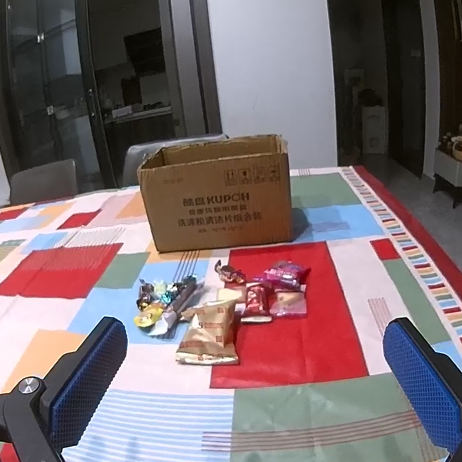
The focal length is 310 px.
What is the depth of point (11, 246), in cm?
61.2
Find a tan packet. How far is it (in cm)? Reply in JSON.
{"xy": [209, 332], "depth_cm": 30.8}
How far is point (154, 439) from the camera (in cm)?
22.3
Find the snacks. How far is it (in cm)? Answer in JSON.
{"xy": [223, 305], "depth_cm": 34.0}
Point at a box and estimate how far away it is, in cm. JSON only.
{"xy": [218, 195], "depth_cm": 47.3}
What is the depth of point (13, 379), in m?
0.268
